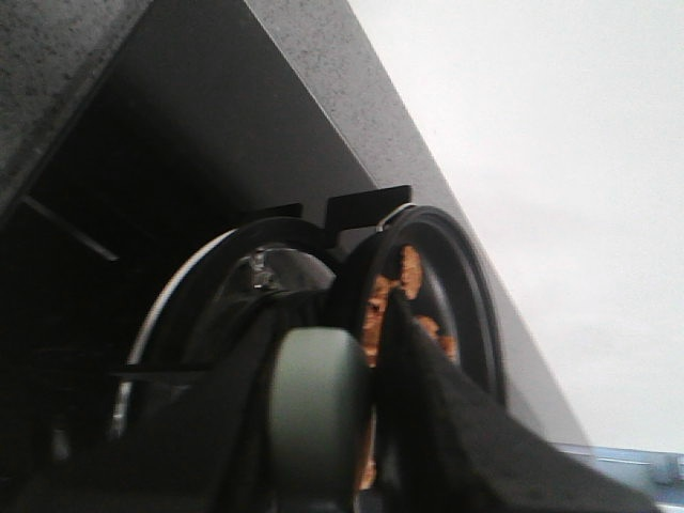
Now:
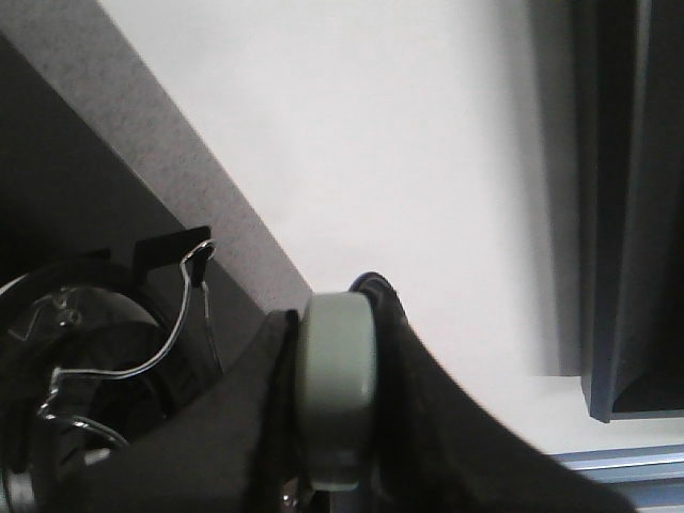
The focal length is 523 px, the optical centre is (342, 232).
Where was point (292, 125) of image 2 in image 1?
[499, 65]
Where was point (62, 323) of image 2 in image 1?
[258, 285]
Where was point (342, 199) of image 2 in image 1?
[543, 155]
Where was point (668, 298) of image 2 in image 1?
out of view
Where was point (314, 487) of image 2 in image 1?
moved
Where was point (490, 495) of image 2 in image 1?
on the gripper
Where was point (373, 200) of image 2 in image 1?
[583, 158]
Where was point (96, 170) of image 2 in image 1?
[294, 115]
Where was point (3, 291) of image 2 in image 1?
[208, 249]
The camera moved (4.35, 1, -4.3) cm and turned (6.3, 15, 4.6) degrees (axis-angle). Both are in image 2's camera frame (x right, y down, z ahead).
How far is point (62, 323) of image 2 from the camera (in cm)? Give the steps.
In image 1: (258, 285)
Lens distortion: small
With the camera's turn undone = (258, 285) rotated by (-6.3, -15, -4.6) degrees = (112, 364)
Shift in x = 112 - 62 = 50 px
Pixels from centre = 112 - 342 = -230 px
Depth = (focal length · move right - pixels from centre · move ahead) / shift = (523 · 4.35 - (-230) · (-4.3)) / 50 = (2275.05 - 989) / 50 = 1286.05 / 50 = 25.7 cm
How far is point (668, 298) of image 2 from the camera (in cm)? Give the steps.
In image 1: out of view, so can't triangulate
Estimated depth ≈ 56.2 cm
